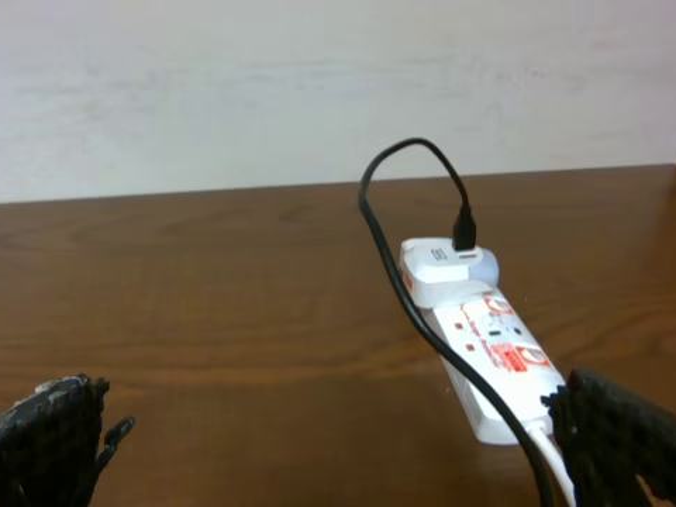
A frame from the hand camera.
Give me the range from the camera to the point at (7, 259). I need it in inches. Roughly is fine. About 18 inches.
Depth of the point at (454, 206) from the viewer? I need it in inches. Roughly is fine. Estimated at 22 inches.
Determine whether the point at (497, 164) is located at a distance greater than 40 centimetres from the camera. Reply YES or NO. YES
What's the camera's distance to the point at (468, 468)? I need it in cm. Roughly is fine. It's roughly 26 centimetres from the lens.
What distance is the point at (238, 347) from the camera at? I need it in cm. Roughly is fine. I'd estimate 35 centimetres.
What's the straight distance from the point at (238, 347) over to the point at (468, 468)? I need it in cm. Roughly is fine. Roughly 18 centimetres in a straight line.
